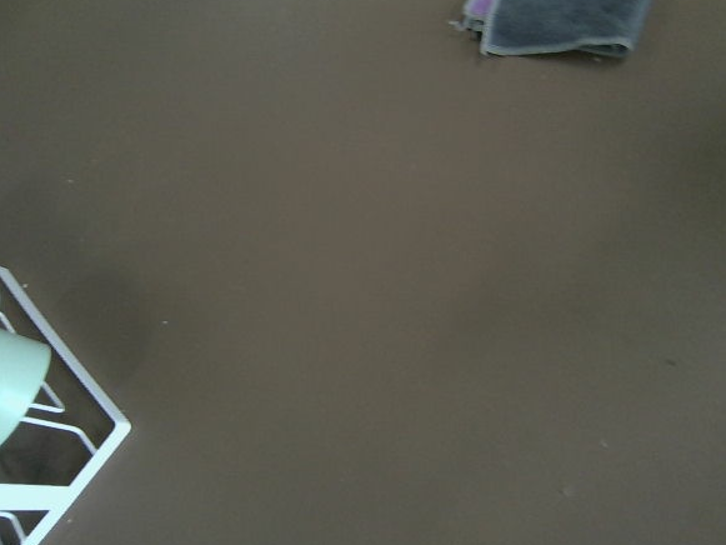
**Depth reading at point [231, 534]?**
37.6 cm

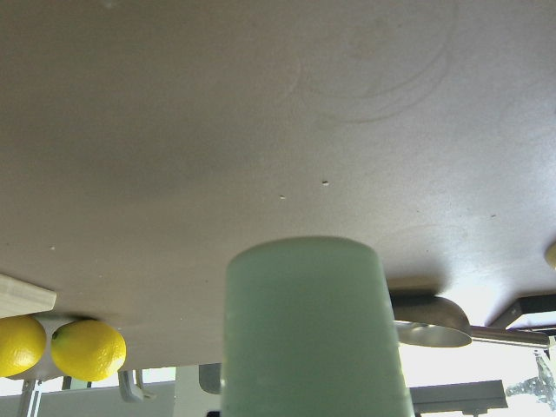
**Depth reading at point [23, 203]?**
22.6 cm

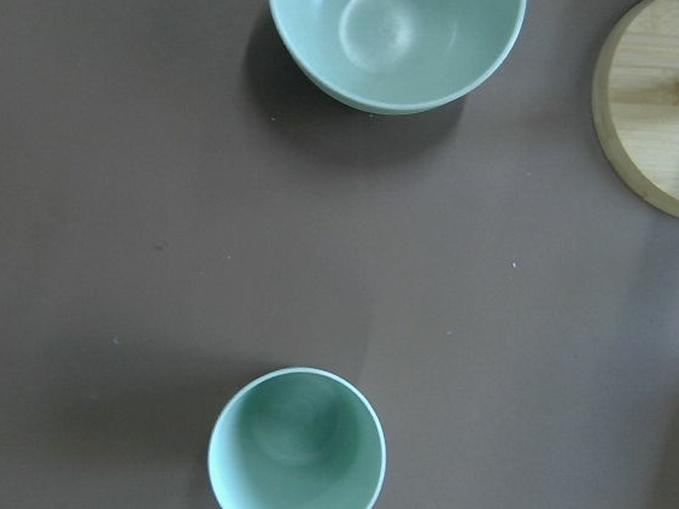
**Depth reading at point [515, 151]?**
34.3 cm

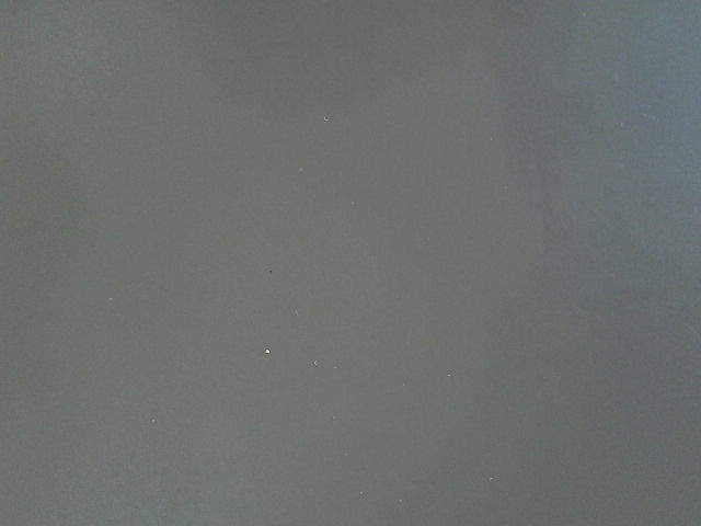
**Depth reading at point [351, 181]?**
38.6 cm

